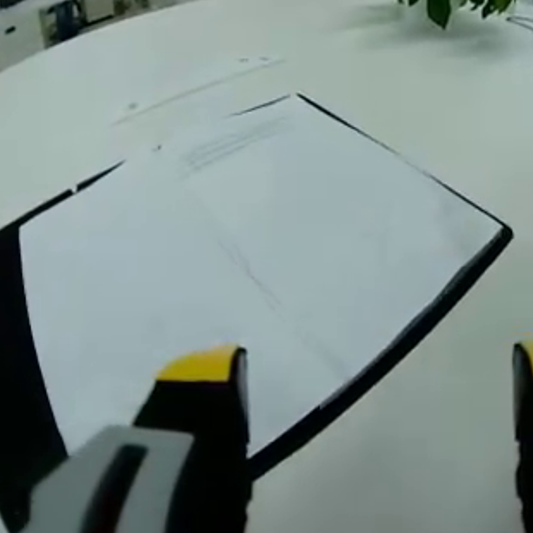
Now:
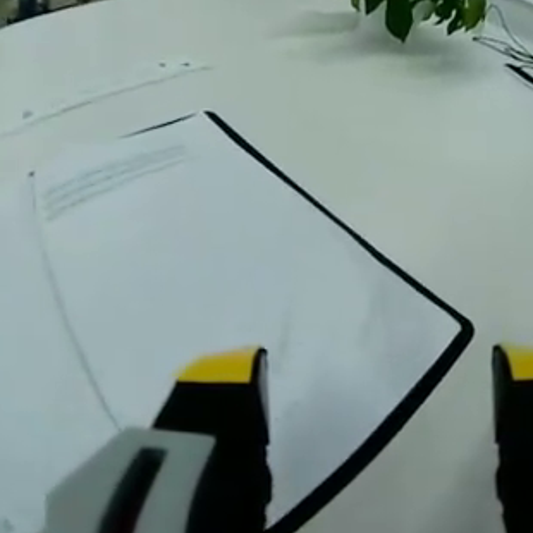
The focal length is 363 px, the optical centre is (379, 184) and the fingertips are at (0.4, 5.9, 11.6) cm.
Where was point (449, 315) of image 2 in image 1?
[494, 221]
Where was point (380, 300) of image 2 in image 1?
[447, 210]
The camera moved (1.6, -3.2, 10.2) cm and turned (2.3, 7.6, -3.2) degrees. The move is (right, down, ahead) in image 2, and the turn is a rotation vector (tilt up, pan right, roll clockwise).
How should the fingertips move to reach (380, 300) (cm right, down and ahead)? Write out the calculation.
In image 1: (447, 210)
Lens distortion: small
Without the rotation = (447, 210) rotated by (-2.3, -7.6, 3.2) degrees = (396, 227)
Shift in y = 227 - 300 = -73 px
Pixels from centre = 227 - 184 = 43 px
Depth = (focal length * move down - pixels from centre * move ahead) / shift = (363 * (-3.2) - 43 * 10.2) / (-73) = (-1161.6 - 438.6) / (-73) = -1600.2 / (-73) = 21.9 cm
Right of the camera: about 0.1 cm
Down from the camera: about 7.3 cm
Offset = (right, down, depth) - fingertips = (0.1, 7.3, 21.9) - (0.4, 5.9, 11.6) = (-0.3, 1.4, 10.3) cm
Between the fingers? no
